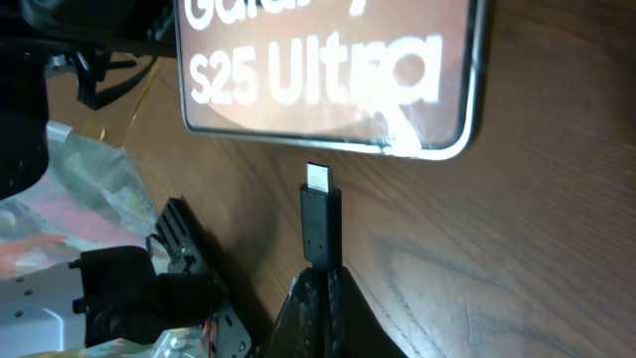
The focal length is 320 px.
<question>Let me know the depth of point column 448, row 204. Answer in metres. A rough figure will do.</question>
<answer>0.28 m</answer>
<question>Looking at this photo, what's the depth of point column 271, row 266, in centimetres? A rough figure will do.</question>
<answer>39 cm</answer>
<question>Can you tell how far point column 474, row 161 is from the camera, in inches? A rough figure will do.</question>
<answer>11 in</answer>
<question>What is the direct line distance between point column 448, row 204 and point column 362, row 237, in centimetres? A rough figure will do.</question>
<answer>9 cm</answer>
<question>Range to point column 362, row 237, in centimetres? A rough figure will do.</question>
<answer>32 cm</answer>
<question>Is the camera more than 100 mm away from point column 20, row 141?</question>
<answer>yes</answer>
